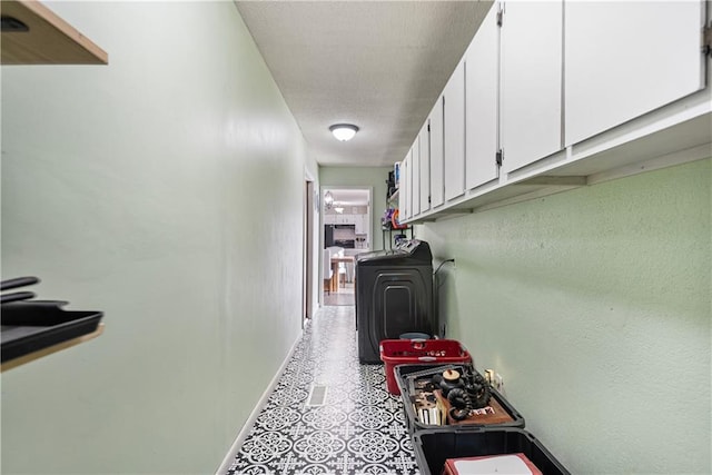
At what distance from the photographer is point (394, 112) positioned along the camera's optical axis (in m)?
3.28

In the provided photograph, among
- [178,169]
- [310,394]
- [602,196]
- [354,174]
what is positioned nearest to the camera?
[602,196]

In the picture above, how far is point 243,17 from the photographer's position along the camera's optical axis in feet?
6.16

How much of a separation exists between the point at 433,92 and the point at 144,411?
2.81 m

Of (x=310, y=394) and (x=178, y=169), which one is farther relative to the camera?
(x=310, y=394)

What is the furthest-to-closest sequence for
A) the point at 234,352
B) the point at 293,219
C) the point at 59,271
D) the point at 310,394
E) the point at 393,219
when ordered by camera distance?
the point at 393,219 > the point at 293,219 > the point at 310,394 > the point at 234,352 > the point at 59,271

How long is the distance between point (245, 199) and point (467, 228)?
4.90 ft

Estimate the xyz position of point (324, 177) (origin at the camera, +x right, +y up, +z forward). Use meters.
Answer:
(-0.54, 1.03, 5.79)

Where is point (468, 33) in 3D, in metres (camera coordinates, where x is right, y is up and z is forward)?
(0.67, 1.21, 2.01)

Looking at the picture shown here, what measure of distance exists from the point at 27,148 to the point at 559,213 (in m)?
1.55

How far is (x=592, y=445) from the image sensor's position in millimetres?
1074

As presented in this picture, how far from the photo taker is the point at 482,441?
4.73 feet

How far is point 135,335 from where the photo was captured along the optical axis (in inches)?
39.7

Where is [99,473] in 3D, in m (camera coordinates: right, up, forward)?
(-0.66, -0.61, 0.88)

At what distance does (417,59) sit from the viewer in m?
2.30

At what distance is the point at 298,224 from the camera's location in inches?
153

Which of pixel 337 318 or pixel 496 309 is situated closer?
pixel 496 309

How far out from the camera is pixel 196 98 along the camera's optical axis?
4.52ft

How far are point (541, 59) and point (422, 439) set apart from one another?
1.43 meters

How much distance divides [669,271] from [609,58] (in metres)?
0.53

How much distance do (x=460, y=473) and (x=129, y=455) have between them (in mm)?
1060

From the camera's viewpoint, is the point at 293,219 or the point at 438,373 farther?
the point at 293,219

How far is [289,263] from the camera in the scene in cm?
332
